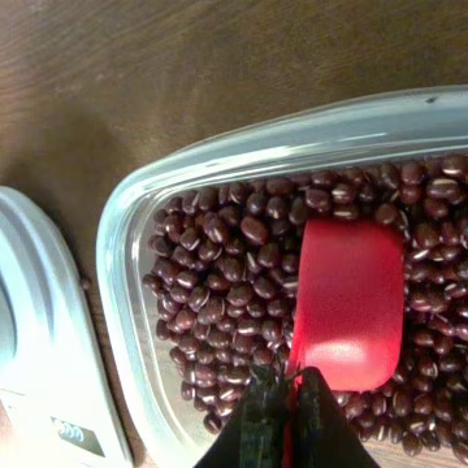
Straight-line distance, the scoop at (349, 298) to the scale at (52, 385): 28.6 centimetres.
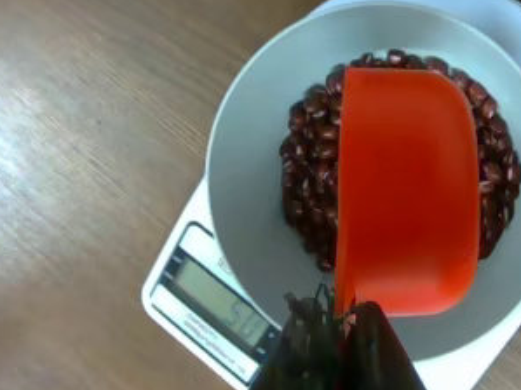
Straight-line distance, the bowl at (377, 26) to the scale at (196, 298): 16.6 centimetres.
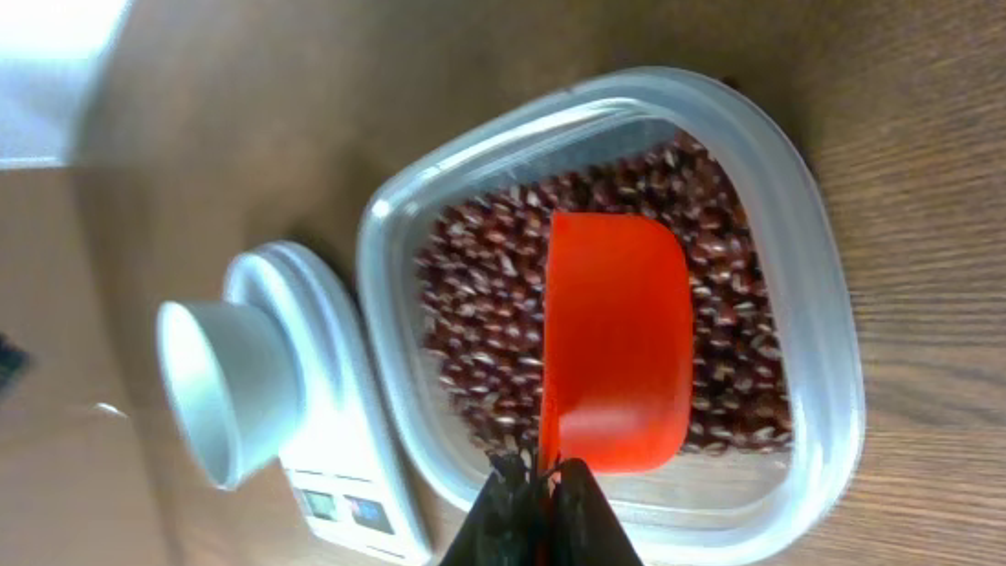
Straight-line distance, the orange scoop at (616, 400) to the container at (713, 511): 5.5 centimetres.
